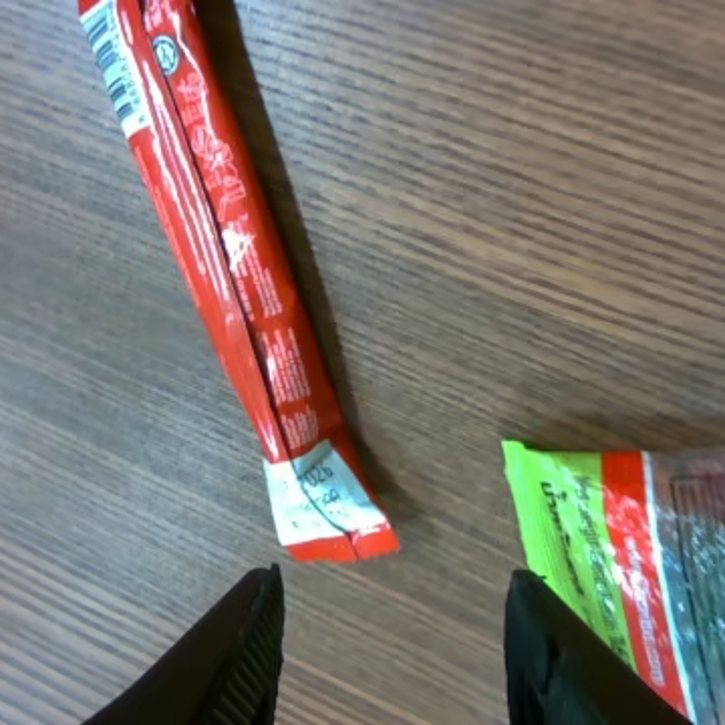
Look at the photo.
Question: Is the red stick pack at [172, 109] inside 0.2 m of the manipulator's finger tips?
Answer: yes

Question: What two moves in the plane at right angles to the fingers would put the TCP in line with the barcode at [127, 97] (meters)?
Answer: That's 0.061 m to the left and 0.064 m up.

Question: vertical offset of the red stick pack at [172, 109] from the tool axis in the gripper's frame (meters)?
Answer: The gripper's vertical error to the red stick pack at [172, 109], expressed in its own frame, is 0.062 m up.

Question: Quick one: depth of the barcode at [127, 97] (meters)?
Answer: 0.148 m or so.

